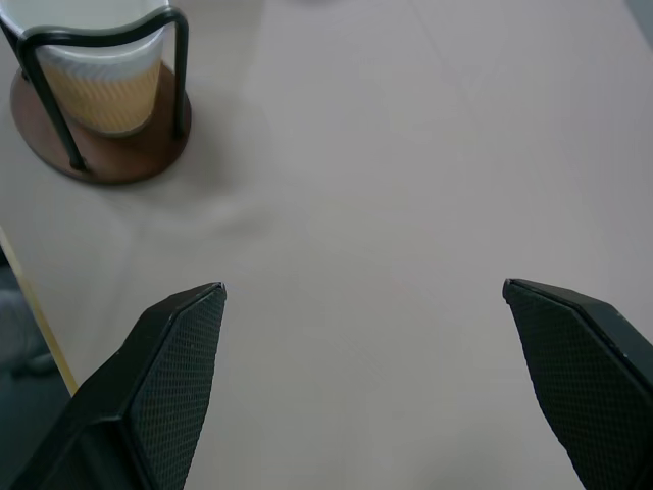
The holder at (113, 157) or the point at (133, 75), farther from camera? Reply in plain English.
That would be the holder at (113, 157).
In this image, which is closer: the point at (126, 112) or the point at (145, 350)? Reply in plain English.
The point at (145, 350) is the nearer one.
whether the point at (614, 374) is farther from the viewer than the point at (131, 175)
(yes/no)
no
